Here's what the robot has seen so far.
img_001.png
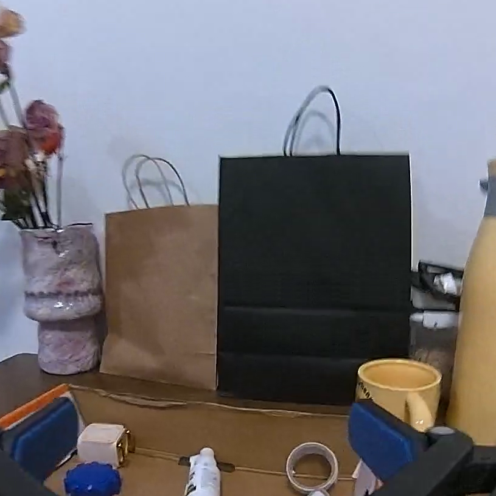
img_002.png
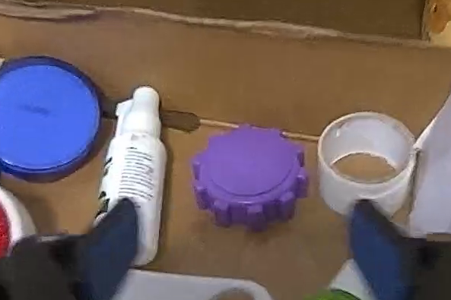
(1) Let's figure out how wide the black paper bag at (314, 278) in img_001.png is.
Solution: around 25.2 cm
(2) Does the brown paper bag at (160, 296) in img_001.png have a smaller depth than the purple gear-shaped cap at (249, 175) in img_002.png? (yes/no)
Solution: no
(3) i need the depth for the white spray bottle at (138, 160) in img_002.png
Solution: around 25.1 cm
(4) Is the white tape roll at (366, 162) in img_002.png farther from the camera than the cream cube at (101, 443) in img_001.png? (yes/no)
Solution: no
